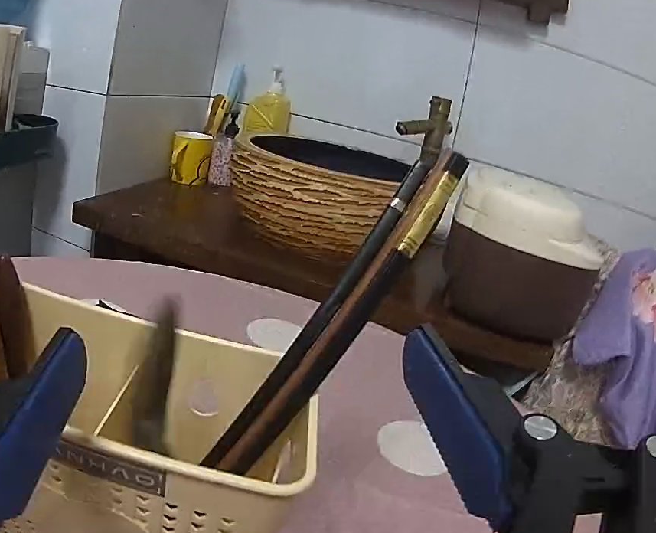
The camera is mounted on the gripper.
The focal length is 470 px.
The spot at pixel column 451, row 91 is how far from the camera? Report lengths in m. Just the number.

0.972

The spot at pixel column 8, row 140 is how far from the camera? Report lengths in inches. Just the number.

23.1

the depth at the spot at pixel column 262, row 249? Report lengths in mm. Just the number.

717

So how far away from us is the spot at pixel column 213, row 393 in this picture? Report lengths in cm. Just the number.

18.9

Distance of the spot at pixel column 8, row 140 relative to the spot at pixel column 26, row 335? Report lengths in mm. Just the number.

592

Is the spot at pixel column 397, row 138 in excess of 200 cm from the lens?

Nope

